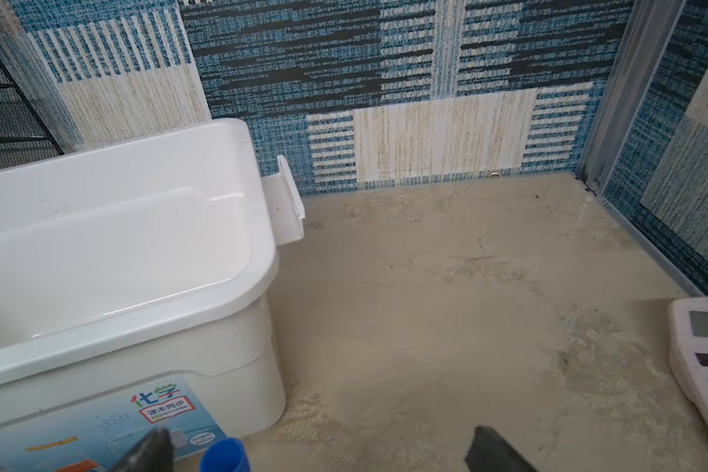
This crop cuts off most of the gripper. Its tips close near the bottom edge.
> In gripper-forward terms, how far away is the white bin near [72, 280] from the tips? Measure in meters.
0.261m
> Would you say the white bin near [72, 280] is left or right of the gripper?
Left
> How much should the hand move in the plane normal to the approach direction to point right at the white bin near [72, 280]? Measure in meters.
0.263m to the left, 0.103m down
